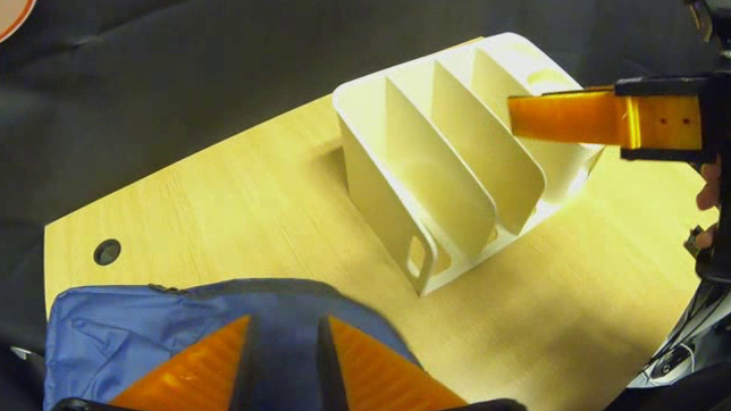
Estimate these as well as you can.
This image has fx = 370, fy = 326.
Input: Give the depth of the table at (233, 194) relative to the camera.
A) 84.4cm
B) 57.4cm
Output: B)
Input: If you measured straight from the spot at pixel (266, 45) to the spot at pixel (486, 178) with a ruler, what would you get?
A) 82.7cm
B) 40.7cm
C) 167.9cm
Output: B)
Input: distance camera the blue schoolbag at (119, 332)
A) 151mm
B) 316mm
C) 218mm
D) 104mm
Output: B)
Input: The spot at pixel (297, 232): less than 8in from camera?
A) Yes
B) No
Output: B)
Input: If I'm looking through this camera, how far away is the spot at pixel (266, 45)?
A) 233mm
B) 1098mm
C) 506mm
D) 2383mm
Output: C)
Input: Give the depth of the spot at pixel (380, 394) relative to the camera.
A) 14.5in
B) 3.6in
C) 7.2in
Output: B)
